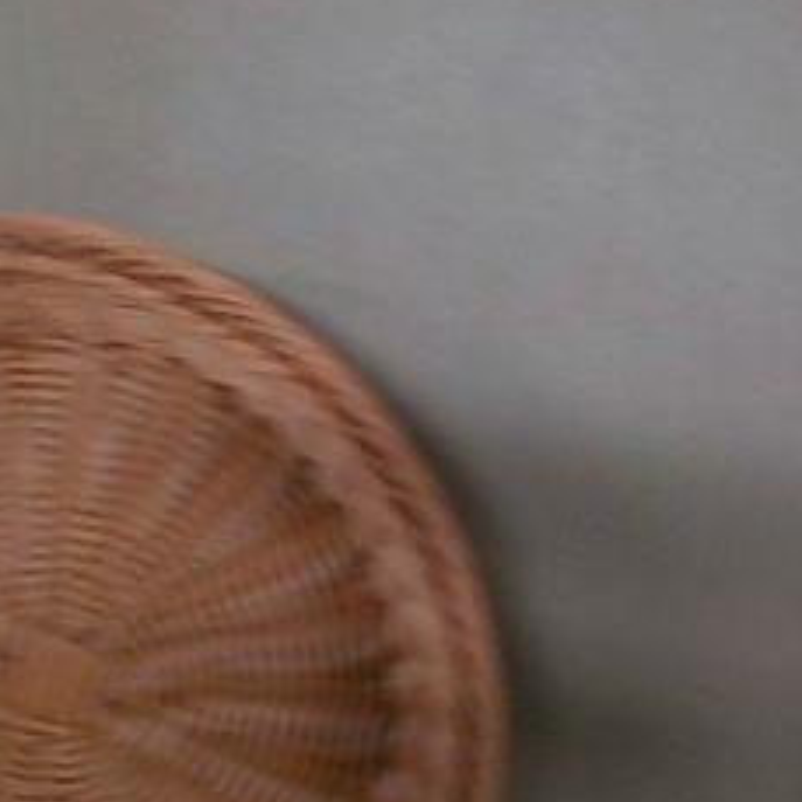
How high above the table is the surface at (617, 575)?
It's 0.0 cm up.
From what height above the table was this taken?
The camera is at 43.2 cm.
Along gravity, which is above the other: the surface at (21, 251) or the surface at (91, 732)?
The surface at (21, 251) is higher.
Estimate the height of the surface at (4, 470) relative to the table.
It's 1.6 cm up.
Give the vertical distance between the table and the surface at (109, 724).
It's 1.7 cm up.
